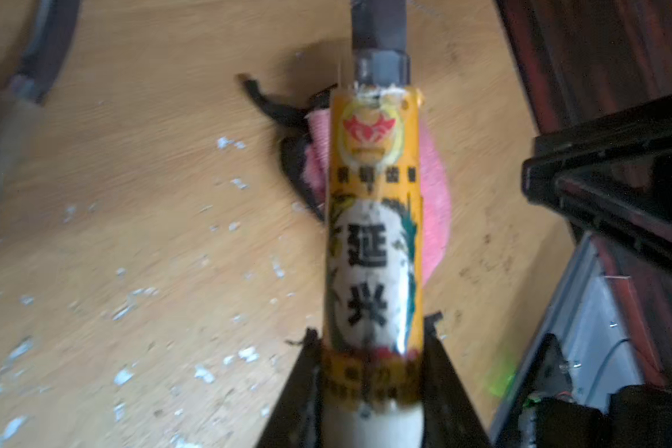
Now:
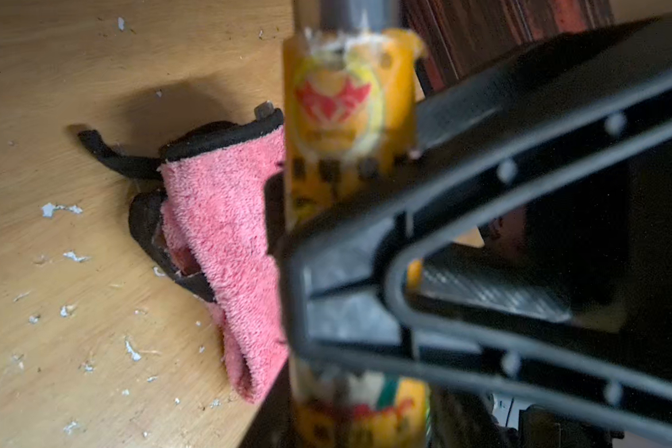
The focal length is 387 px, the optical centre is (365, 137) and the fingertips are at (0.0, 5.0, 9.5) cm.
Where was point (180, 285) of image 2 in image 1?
[311, 221]
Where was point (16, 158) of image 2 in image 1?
[201, 97]
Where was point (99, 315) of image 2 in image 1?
[255, 234]
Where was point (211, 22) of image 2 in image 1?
out of view
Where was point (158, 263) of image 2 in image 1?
[301, 198]
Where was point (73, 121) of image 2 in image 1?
[240, 71]
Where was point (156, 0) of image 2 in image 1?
out of view
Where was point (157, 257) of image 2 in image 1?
[304, 191]
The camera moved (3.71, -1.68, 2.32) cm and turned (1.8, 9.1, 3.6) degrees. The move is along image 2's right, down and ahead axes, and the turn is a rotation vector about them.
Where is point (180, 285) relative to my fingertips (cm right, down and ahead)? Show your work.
Match in image 1: (311, 221)
Lens distortion: small
Corrected for the turn = (311, 221) rotated by (-1.8, -9.1, -3.6) degrees = (252, 242)
Disparity in x = 252 - 180 = 72 px
Pixels from centre = 252 - 365 = -113 px
Depth = (focal length · move right - pixels from centre · move ahead) / disparity = (387 · 3.71 - (-113) · 2.32) / 72 = (1435.77 - (-262.16)) / 72 = 1697.93 / 72 = 23.6 cm
Right of the camera ≈ -11.4 cm
Down from the camera ≈ 8.5 cm
From the fingertips = (right, down, depth) - fingertips = (-11.4, 8.5, 23.6) - (0.0, 5.0, 9.5) = (-11.4, 3.5, 14.1) cm
Between the fingers? no
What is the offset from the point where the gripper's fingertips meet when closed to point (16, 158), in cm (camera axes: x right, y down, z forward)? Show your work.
Match in image 1: (201, 97)
Lens distortion: small
Corrected for the turn = (201, 97) rotated by (-1.8, -9.1, -3.6) degrees = (121, 120)
Disparity in x = 121 - 16 = 105 px
Pixels from centre = 121 - 365 = -244 px
Depth = (focal length · move right - pixels from centre · move ahead) / disparity = (387 · 3.71 - (-244) · 2.32) / 105 = (1435.77 - (-566.08)) / 105 = 2001.85 / 105 = 19.1 cm
Right of the camera = (x - centre x) · depth / focal length = (16 - 365) · 19.1 / 387 = -17.2 cm
Down from the camera = (y - centre y) · depth / focal length = (158 - 137) · 19.1 / 387 = 1.0 cm
From the fingertips = (right, down, depth) - fingertips = (-17.2, 1.0, 19.1) - (0.0, 5.0, 9.5) = (-17.2, -4.0, 9.6) cm
Between the fingers? no
